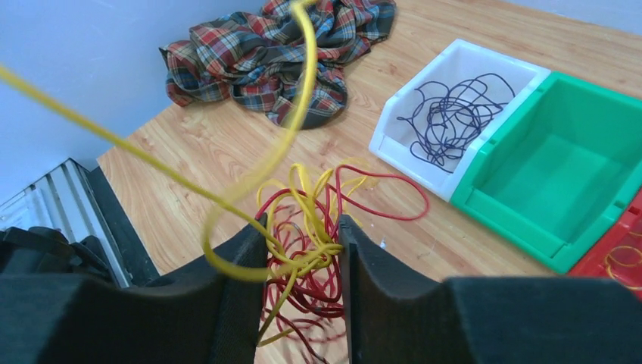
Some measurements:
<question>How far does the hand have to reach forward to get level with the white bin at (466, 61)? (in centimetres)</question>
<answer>30.5 centimetres</answer>
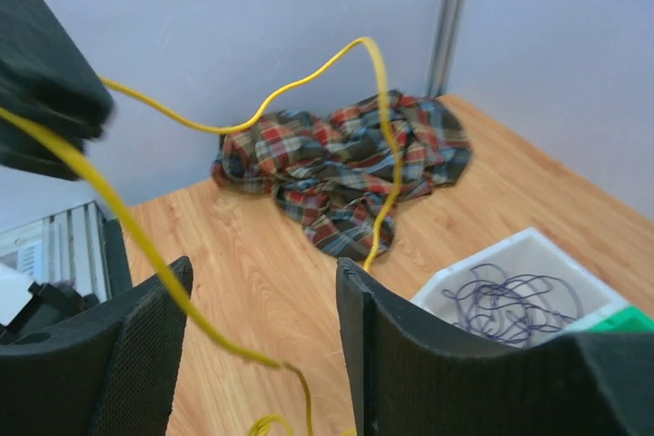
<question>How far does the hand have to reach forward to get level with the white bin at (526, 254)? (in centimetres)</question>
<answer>18.2 centimetres</answer>
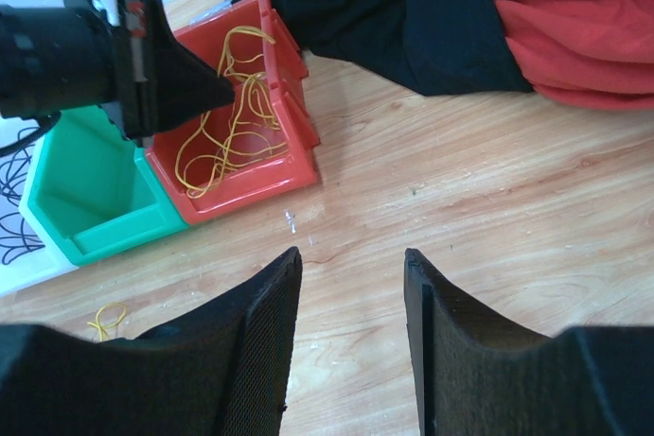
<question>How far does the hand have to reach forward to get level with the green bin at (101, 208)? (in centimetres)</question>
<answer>18.7 centimetres</answer>
